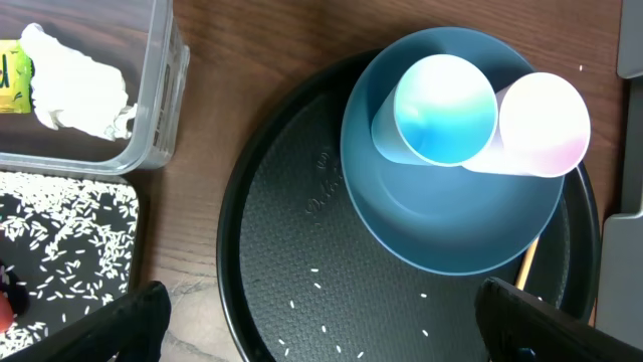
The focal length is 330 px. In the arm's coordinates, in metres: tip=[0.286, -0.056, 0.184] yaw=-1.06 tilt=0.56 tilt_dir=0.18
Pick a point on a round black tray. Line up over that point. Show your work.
Round black tray: at (293, 231)
Going straight down, the gripper lands at: (278, 235)
Offset right in the image ≈ 0.014 m
Offset up in the image ≈ 0.002 m
Image right, in the arm's axes = (cos(yaw), sin(yaw)) = (cos(-1.06), sin(-1.06)) = (0.489, -0.872)
Image up, in the arm's axes = (-sin(yaw), cos(yaw)) = (0.872, 0.489)
Move = offset right × image right + offset up × image up = 0.014 × (0.489, -0.872) + 0.002 × (0.872, 0.489) = (0.009, -0.011) m
Target = tip + move = (0.286, -0.056) + (0.009, -0.011) = (0.295, -0.067) m
Length of the move = √(0.009² + (-0.011)²) = 0.014 m
Lined up to begin with (within 0.02 m)? 0.014 < 0.02, so yes
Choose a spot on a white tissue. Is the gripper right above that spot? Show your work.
White tissue: at (78, 96)
Going straight down, the gripper lands at: (278, 235)
Offset right in the image ≈ -0.147 m
Offset up in the image ≈ 0.101 m
Image right, in the arm's axes = (cos(yaw), sin(yaw)) = (cos(-1.06), sin(-1.06)) = (0.489, -0.872)
Image up, in the arm's axes = (-sin(yaw), cos(yaw)) = (0.872, 0.489)
Move = offset right × image right + offset up × image up = -0.147 × (0.489, -0.872) + 0.101 × (0.872, 0.489) = (0.016, 0.178) m
Target = tip + move = (0.286, -0.056) + (0.016, 0.178) = (0.302, 0.122) m
Length of the move = √(0.016² + 0.178²) = 0.179 m
Lined up (within 0.02 m)? 0.179 ≥ 0.02, so no
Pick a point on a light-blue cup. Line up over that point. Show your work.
Light-blue cup: at (436, 116)
Going straight down, the gripper lands at: (278, 235)
Offset right in the image ≈ 0.123 m
Offset up in the image ≈ 0.099 m
Image right, in the arm's axes = (cos(yaw), sin(yaw)) = (cos(-1.06), sin(-1.06)) = (0.489, -0.872)
Image up, in the arm's axes = (-sin(yaw), cos(yaw)) = (0.872, 0.489)
Move = offset right × image right + offset up × image up = 0.123 × (0.489, -0.872) + 0.099 × (0.872, 0.489) = (0.146, -0.059) m
Target = tip + move = (0.286, -0.056) + (0.146, -0.059) = (0.432, -0.115) m
Length of the move = √(0.146² + (-0.059)²) = 0.157 m
Lined up to begin with (within 0.02 m)? 0.157 ≥ 0.02, so no
